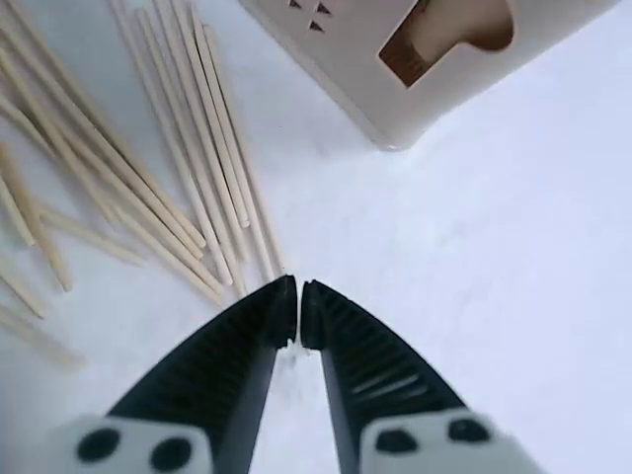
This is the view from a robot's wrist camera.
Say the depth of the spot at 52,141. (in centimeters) 22.7
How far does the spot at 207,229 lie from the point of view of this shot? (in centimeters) 24.1
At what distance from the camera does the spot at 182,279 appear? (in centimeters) 23.7
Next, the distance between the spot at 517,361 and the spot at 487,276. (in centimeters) 5.6
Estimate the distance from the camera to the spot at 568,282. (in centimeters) 30.0
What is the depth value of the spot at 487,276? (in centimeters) 28.5
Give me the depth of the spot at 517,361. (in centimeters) 28.3
